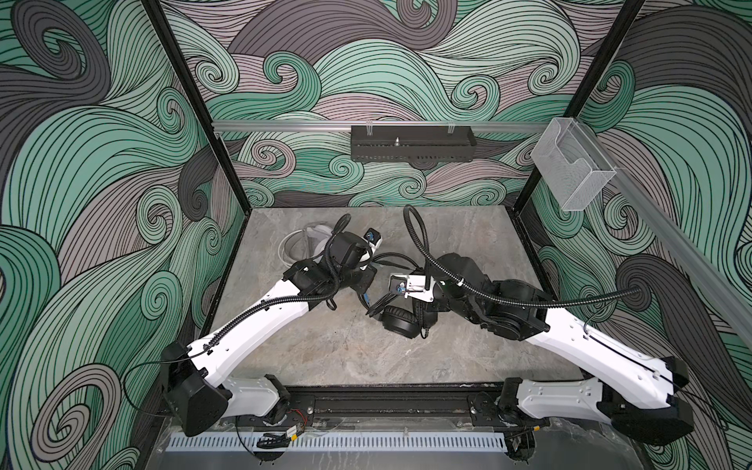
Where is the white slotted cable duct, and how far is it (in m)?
(339, 442), 0.710 m
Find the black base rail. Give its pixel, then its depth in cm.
(310, 406), 74.8 cm
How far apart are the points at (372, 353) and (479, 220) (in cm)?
71.7
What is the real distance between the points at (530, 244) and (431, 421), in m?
0.82
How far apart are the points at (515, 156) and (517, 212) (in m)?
0.30
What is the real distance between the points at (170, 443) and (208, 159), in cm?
83.7
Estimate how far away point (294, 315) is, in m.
0.50
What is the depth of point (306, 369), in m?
0.82
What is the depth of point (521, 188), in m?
1.22
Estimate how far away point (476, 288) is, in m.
0.45
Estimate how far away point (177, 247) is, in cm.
84.0
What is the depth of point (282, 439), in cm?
71.8
